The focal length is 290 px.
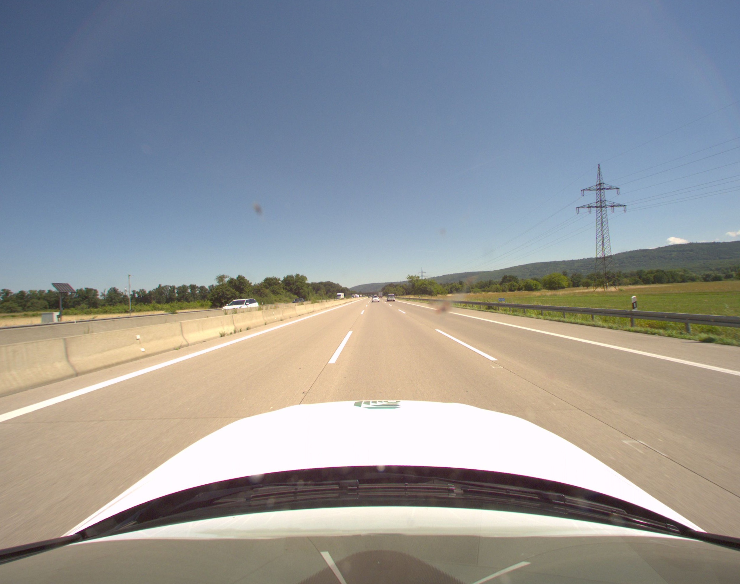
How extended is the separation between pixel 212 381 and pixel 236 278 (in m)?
74.2

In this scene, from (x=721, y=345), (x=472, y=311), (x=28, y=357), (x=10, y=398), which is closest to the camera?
(x=10, y=398)

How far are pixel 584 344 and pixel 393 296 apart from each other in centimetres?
6298

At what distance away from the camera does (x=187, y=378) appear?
5544 millimetres

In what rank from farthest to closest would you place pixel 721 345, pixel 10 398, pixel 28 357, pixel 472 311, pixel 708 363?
pixel 472 311 > pixel 721 345 > pixel 708 363 > pixel 28 357 > pixel 10 398

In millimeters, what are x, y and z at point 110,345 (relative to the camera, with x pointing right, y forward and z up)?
(-6232, 6942, -1269)

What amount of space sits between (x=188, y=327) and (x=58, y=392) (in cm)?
499

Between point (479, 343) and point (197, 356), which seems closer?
point (197, 356)

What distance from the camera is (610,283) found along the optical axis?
75439mm

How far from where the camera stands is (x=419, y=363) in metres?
6.27

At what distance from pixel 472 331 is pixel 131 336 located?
1113cm

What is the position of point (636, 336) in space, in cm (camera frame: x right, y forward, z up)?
(882, 931, -144)

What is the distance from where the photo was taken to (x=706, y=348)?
7111 mm

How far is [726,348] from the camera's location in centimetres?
708

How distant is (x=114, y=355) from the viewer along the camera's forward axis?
22.8ft

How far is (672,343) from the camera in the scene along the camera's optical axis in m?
7.86

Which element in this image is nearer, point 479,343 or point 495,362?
point 495,362

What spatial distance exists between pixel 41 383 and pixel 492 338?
35.9ft

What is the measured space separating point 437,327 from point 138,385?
1054 cm

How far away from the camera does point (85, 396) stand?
4646mm

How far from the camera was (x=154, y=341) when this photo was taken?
27.3ft

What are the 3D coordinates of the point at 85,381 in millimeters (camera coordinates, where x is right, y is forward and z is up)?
(-5535, 5628, -1717)

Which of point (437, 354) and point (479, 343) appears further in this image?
point (479, 343)
